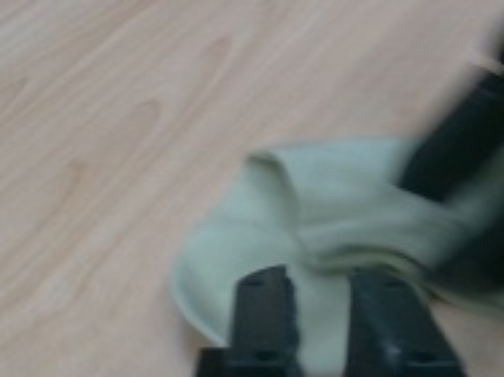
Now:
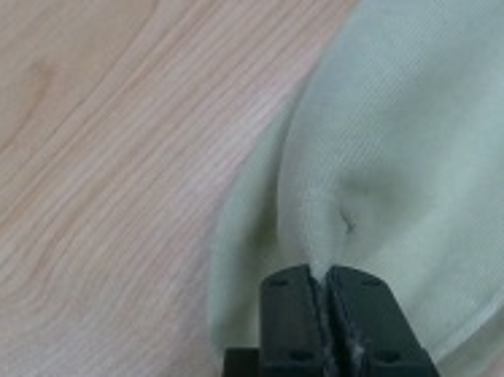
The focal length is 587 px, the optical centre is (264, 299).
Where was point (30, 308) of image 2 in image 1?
[76, 317]
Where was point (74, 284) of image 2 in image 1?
[107, 298]
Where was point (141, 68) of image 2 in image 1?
[149, 158]
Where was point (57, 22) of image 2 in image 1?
[87, 135]
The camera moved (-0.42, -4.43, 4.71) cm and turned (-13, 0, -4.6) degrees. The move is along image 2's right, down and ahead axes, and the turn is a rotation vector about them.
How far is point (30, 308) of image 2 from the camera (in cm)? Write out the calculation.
Match in image 1: (76, 317)
Lens distortion: small
With the camera's turn undone = (76, 317) rotated by (13, 0, 4.6) degrees = (76, 167)
Disparity in y = 167 - 308 = -141 px
Pixels from centre = 167 - 299 = -132 px
Depth = (focal length * move down - pixels from centre * move ahead) / disparity = (587 * (-4.43) - (-132) * 4.71) / (-141) = (-2600.41 - (-621.72)) / (-141) = -1978.69 / (-141) = 14.0 cm
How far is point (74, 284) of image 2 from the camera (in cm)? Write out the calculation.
Match in image 1: (107, 298)
Lens distortion: small
With the camera's turn undone = (107, 298) rotated by (13, 0, 4.6) degrees = (108, 149)
Disparity in y = 149 - 284 = -135 px
Pixels from centre = 149 - 299 = -150 px
Depth = (focal length * move down - pixels from centre * move ahead) / disparity = (587 * (-4.43) - (-150) * 4.71) / (-135) = (-2600.41 - (-706.5)) / (-135) = -1893.91 / (-135) = 14.0 cm
